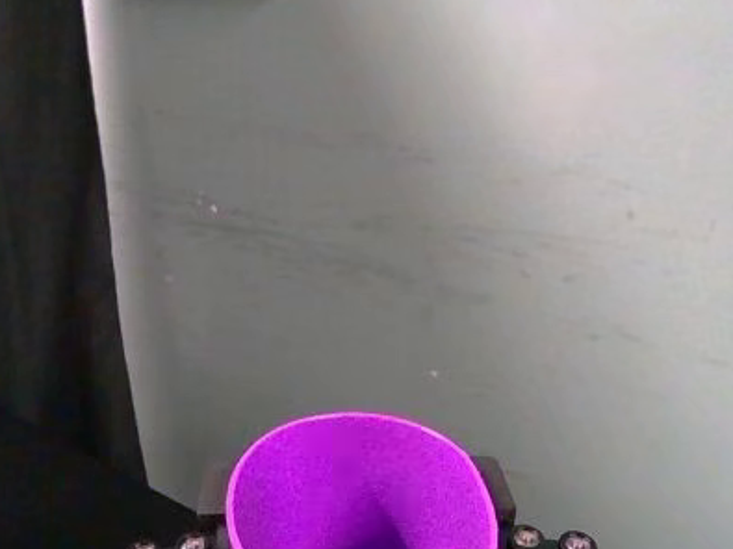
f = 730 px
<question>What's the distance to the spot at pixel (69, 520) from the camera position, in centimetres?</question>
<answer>Looks like 60.4 cm.</answer>
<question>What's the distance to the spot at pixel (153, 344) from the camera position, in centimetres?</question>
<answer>Looks like 104.7 cm.</answer>
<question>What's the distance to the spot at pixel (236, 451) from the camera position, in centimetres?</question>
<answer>Looks like 101.9 cm.</answer>
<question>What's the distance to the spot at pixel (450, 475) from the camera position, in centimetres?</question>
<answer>Looks like 15.7 cm.</answer>
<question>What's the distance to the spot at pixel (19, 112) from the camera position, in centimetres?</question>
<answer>Looks like 88.7 cm.</answer>
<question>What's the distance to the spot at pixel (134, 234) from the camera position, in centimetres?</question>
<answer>Looks like 101.0 cm.</answer>
